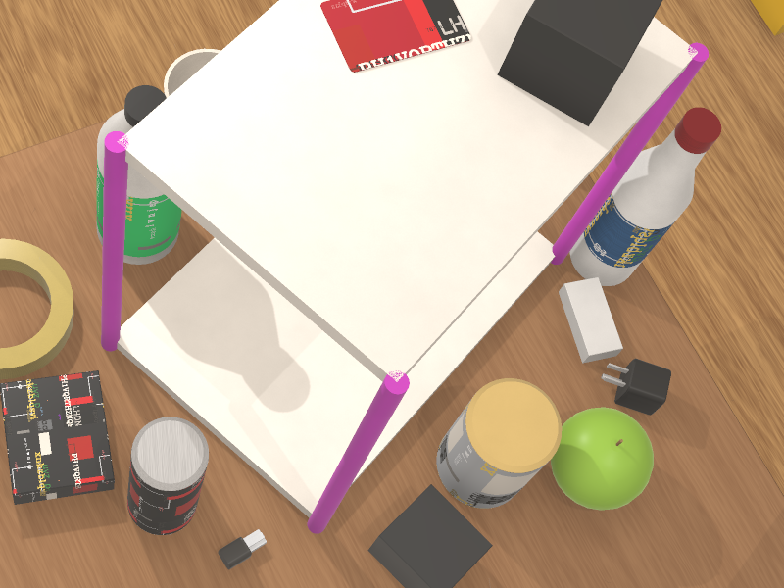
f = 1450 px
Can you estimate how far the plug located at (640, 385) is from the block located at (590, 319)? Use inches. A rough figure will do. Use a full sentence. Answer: Between the block located at (590, 319) and the plug located at (640, 385), the distance is 3 inches.
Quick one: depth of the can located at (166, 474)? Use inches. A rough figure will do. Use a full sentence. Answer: The distance between the lens and the can located at (166, 474) is 39 inches.
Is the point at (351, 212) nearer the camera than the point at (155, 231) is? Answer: Yes.
